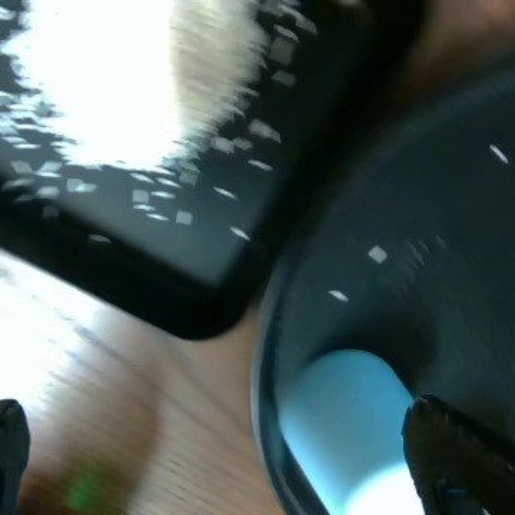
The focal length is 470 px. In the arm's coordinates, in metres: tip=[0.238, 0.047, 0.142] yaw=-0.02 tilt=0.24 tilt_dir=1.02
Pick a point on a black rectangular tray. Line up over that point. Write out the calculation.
Black rectangular tray: pixel (180, 272)
Where the gripper would land: (180, 251)
Error right in the picture ~ 0.000 m
Error up in the picture ~ -0.011 m
Picture right, in the arm's axes = (cos(yaw), sin(yaw)) = (cos(-0.02), sin(-0.02)) = (1.000, -0.020)
Picture up, in the arm's axes = (-sin(yaw), cos(yaw)) = (0.020, 1.000)
Move = error right * picture right + error up * picture up = 0.000 * (1.000, -0.020) + (-0.011) * (0.020, 1.000) = (0.000, -0.011) m
Target = tip + move = (0.238, 0.047) + (0.000, -0.011) = (0.238, 0.036) m
Distance to move = sqrt(0.000**2 + (-0.011)**2) = 0.011 m
Lined up before the move (within 0.02 m)? 0.011 < 0.02, so yes
